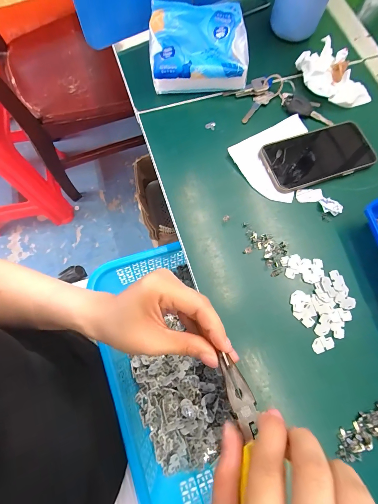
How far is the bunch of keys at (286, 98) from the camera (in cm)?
40.5
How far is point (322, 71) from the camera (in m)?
0.387
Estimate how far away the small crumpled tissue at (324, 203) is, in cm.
36.6
